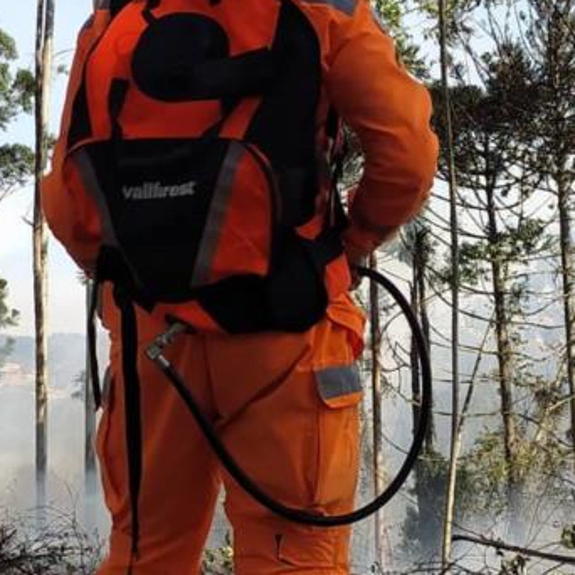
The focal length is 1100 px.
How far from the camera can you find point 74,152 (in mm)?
2397

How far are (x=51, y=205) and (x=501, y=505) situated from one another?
71.4 feet

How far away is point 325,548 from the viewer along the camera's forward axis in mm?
2279

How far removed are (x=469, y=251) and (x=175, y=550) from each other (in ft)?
65.2

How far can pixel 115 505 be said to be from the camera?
241 centimetres

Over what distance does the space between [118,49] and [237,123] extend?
0.35 metres

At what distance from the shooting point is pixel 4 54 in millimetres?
28085

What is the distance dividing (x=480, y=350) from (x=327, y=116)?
1529 cm

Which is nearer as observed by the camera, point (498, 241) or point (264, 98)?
point (264, 98)

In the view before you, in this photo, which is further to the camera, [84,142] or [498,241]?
[498,241]

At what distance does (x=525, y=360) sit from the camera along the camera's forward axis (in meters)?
22.8

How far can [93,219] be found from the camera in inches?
94.3

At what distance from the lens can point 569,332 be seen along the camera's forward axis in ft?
69.0

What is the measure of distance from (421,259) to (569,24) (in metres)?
5.12

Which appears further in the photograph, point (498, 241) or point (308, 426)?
point (498, 241)

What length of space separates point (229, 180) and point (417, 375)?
0.74m

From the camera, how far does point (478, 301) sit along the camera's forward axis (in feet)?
74.8

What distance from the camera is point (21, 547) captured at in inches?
225

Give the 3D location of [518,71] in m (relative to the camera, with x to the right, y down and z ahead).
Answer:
(4.46, -4.14, 21.52)

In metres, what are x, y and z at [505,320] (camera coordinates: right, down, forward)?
(4.34, 0.67, 21.91)

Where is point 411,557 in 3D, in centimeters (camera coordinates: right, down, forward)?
(280, 611, 2454)
